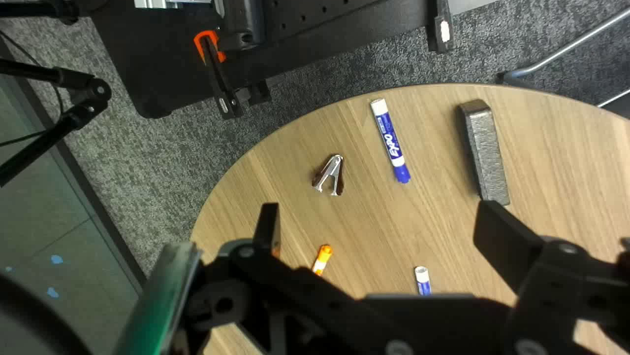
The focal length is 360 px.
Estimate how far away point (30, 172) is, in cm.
163.6
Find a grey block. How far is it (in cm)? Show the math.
Location: (475, 111)
Edge pixels: (472, 157), (499, 150)
Size in pixels = √((499 − 472)² + (157 − 150)²) = 28 px
Actual size ≈ 3.1 cm
Depth = focal length × actual size ÷ size in pixels = 360 × 3.1 ÷ 28 = 39.9 cm
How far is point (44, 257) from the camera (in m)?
1.718
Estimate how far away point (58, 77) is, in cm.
46.9
